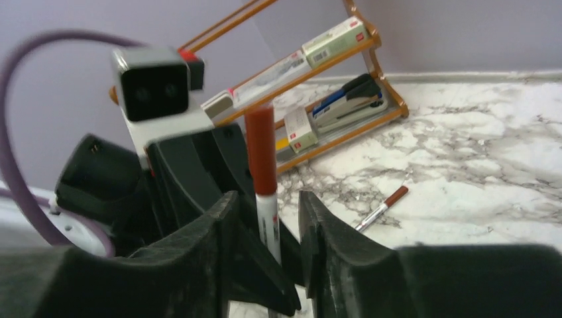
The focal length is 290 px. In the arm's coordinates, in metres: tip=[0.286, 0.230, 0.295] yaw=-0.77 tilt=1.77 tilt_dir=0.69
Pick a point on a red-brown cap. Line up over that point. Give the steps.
Red-brown cap: at (258, 118)
Where the gripper would land: below the picture
Error right in the picture ≈ 0.021 m
Error up in the picture ≈ -0.010 m (as if seen from straight overhead; perspective puts the point's pixel above the landing spot)
Picture right, in the arm's axes = (cos(yaw), sin(yaw)) = (cos(-0.77), sin(-0.77)) = (0.718, -0.696)
Picture up, in the arm's axes = (-sin(yaw), cos(yaw)) = (0.696, 0.718)
Move = error right · picture right + error up · picture up = 0.021 · (0.718, -0.696) + (-0.010) · (0.696, 0.718) = (0.008, -0.022) m
New position = tip + move = (0.286, 0.230) + (0.008, -0.022) = (0.294, 0.208) m
Distance to move = √(0.008² + (-0.022)²) = 0.023 m
Lined up before the move (within 0.02 m)? 0.023 ≥ 0.02, so no
